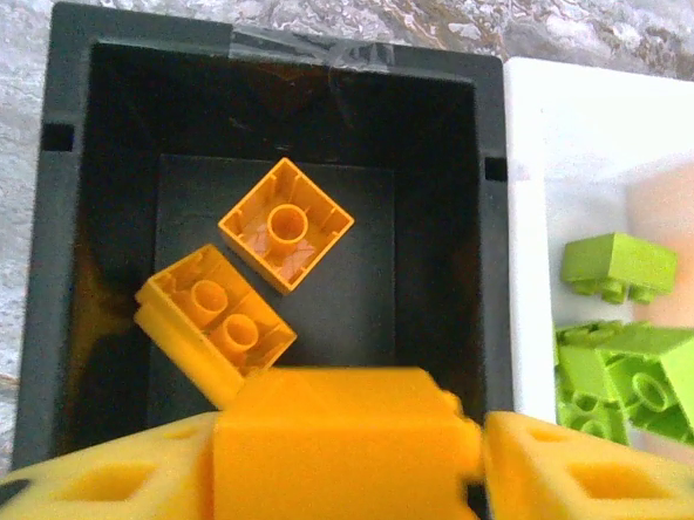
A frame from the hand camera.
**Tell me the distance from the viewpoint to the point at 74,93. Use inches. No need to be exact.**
4

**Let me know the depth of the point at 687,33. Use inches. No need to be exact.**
10

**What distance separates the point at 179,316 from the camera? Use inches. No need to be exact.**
6

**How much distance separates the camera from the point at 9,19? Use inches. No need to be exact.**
7

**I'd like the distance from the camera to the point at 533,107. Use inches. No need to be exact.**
5

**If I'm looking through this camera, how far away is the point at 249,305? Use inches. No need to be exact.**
7

